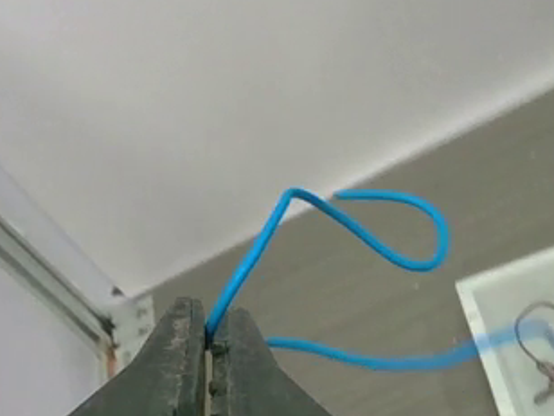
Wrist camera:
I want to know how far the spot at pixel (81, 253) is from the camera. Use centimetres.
Maybe 84.6 centimetres.
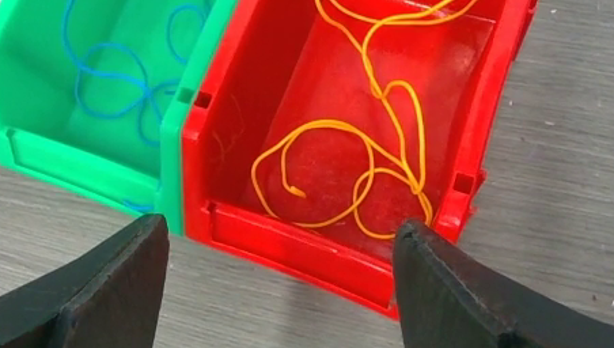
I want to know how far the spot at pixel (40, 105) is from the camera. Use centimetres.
Maybe 32.1 centimetres.
